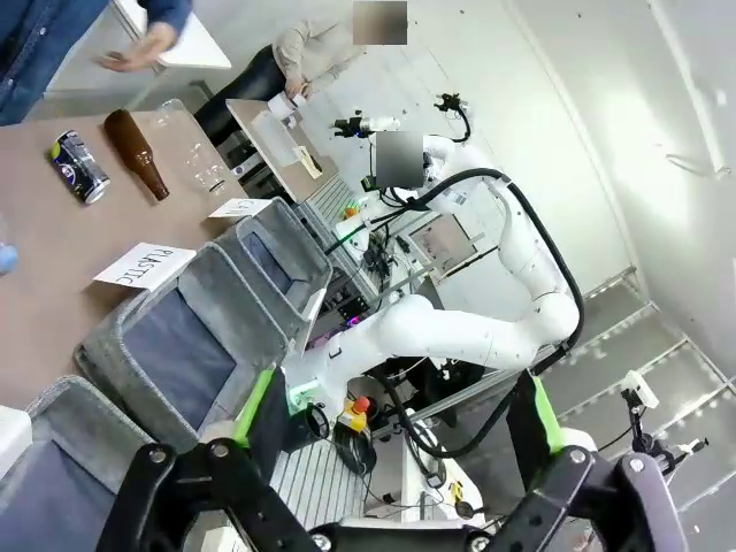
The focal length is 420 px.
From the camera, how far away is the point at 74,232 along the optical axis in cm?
48.2

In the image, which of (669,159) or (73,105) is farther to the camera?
(669,159)

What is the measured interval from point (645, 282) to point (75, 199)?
154.65 inches

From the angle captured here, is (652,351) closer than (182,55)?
No

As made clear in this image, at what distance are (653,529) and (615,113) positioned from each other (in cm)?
290.3

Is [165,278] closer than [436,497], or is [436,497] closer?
[165,278]

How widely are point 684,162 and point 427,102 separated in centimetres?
185.7

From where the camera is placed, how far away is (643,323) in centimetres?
303.4

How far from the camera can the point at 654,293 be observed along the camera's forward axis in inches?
119.68

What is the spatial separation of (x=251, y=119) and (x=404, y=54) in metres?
1.504

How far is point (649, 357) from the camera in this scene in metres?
2.772

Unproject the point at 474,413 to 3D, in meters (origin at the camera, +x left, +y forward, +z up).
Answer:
(-0.890, 3.302, -1.098)

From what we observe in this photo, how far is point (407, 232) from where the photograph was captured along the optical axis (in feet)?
9.717

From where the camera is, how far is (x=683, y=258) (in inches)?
91.91

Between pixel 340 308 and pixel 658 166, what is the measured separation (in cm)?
215.9

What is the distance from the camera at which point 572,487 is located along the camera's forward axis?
0.080 metres

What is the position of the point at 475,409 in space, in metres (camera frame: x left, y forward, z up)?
(-0.910, 3.344, -1.082)

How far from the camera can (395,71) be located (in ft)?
9.217

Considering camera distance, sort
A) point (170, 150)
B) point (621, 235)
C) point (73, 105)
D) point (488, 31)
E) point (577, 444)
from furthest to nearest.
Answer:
point (621, 235), point (488, 31), point (73, 105), point (170, 150), point (577, 444)

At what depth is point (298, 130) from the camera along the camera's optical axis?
2.396m

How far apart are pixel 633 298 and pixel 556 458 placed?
3992 millimetres

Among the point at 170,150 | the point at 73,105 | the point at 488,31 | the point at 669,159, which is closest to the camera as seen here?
the point at 170,150

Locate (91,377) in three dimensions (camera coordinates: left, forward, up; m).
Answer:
(0.326, 0.408, -0.113)
